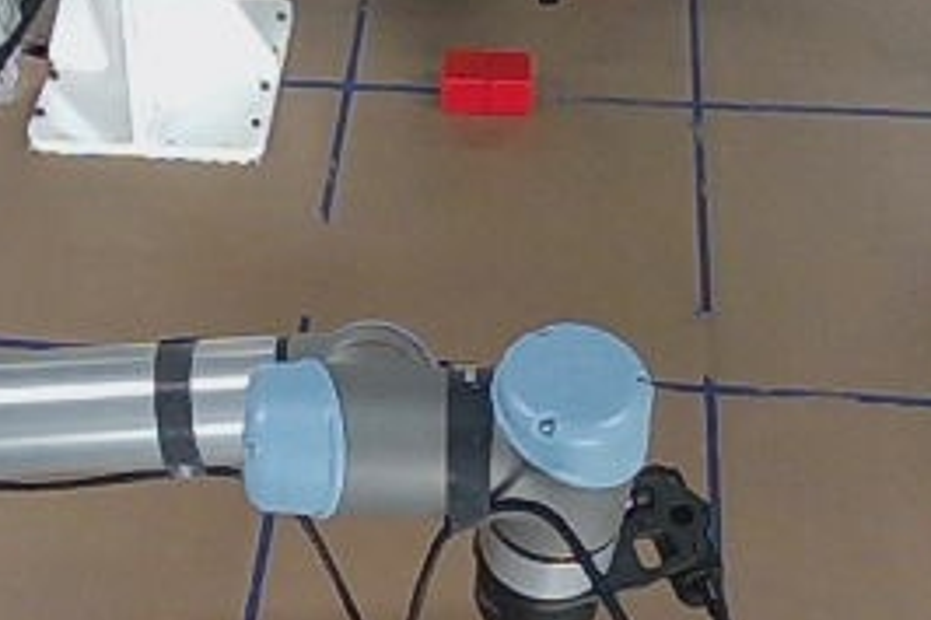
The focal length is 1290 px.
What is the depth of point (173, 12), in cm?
135.4
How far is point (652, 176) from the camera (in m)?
1.403
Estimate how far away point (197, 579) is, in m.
1.120
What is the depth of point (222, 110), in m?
1.436
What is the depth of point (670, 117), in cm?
145.8
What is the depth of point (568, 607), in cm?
72.0
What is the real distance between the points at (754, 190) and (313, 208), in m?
0.474
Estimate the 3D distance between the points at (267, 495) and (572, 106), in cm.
95.9
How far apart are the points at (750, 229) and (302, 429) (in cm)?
87.0
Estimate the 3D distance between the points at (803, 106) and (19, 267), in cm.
87.8
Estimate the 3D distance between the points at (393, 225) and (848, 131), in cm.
52.6
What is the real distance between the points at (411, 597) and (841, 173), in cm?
68.4
